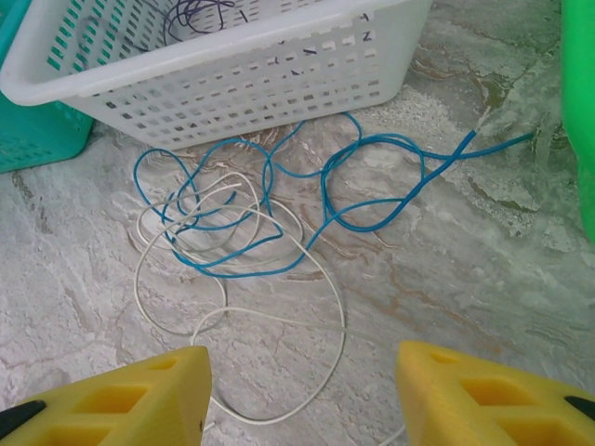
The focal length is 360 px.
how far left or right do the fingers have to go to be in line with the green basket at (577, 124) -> Right by 86 millimeters.
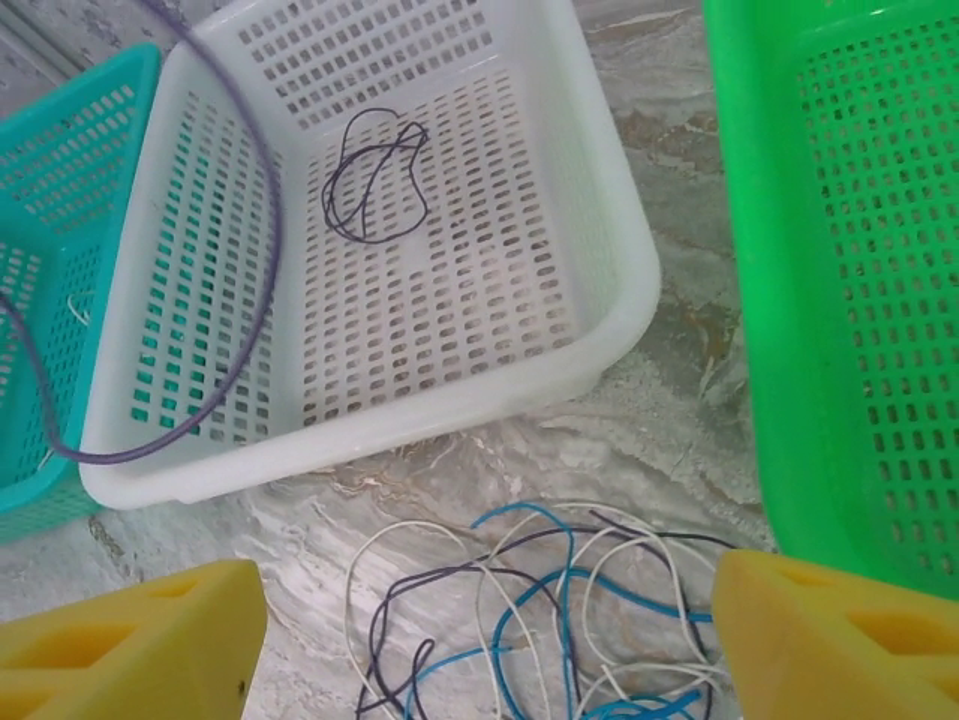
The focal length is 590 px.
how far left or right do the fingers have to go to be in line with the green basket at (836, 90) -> Right by 190 millimeters.
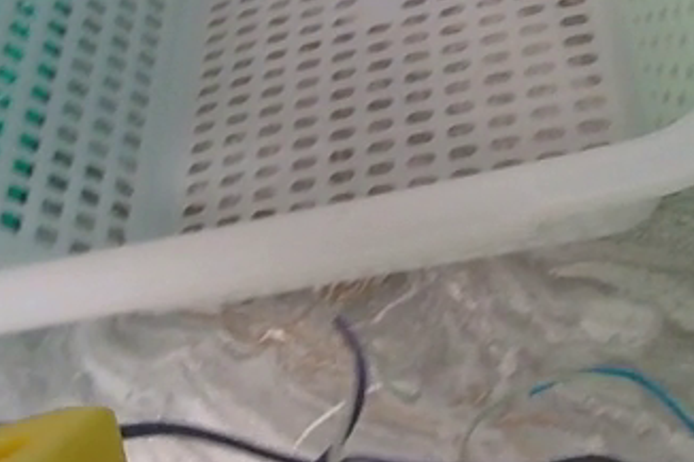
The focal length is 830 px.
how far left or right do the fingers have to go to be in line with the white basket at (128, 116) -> Left by 127 millimeters.
